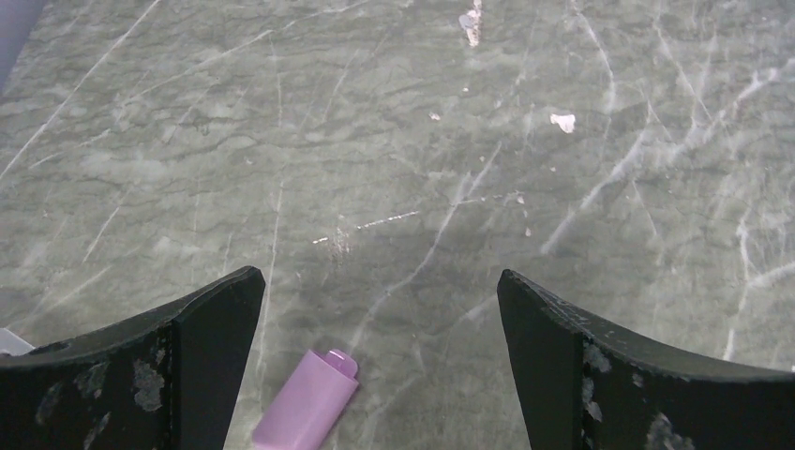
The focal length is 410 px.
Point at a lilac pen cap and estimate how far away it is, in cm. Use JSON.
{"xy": [305, 410], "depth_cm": 14.7}
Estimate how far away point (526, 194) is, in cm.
18.8
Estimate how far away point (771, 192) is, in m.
0.18
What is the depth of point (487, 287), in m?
0.17
